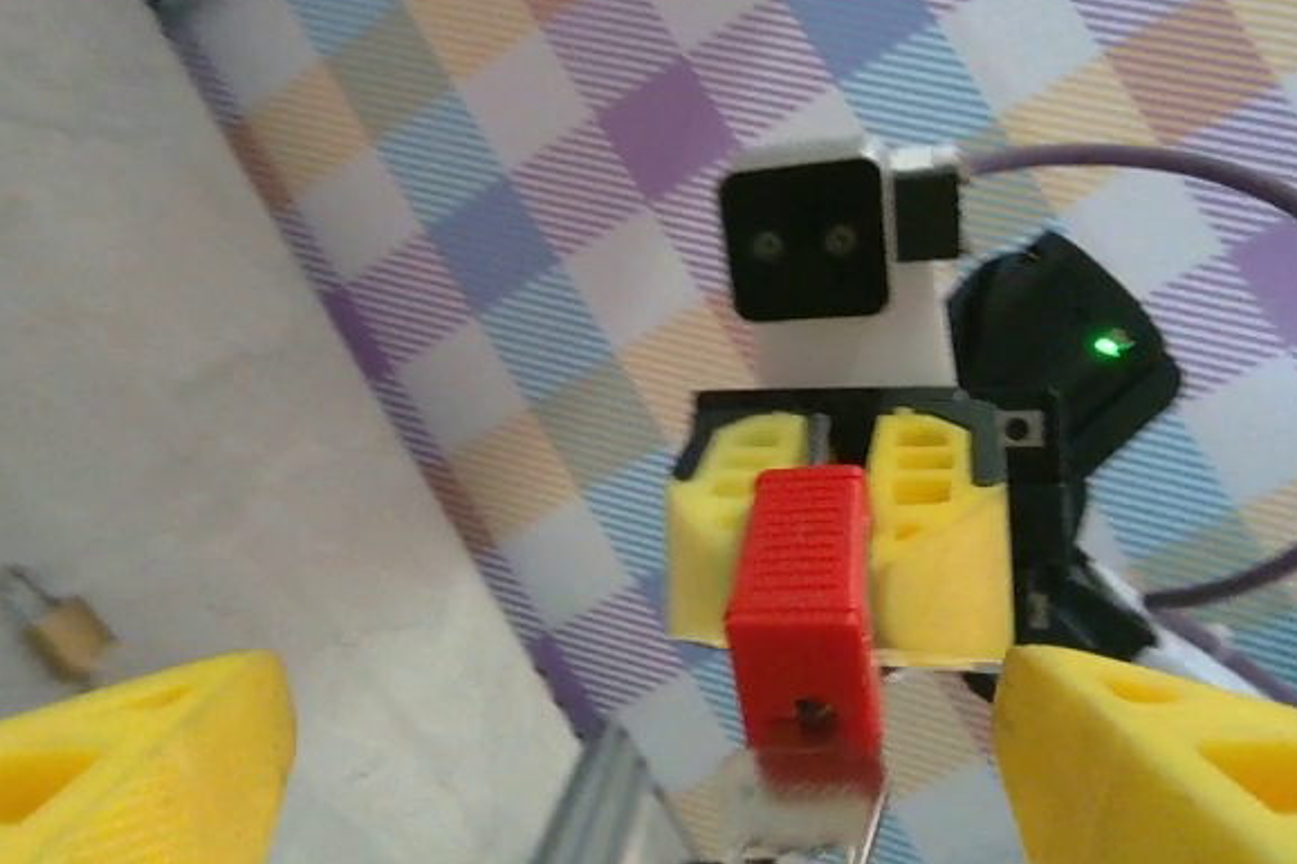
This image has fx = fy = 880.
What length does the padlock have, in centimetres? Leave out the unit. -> 5.1
